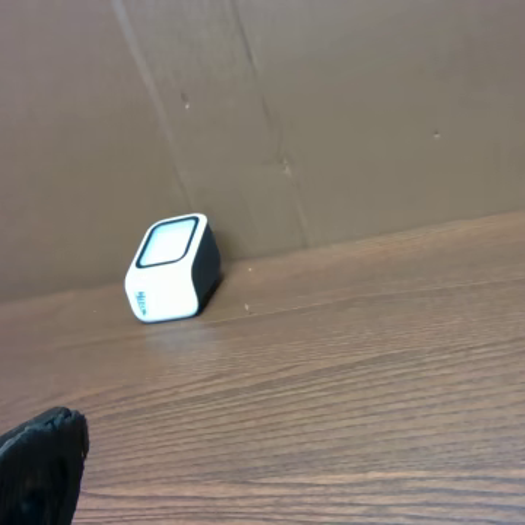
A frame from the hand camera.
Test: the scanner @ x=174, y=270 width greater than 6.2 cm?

Yes.

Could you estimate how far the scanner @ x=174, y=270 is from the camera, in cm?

55.2 cm.

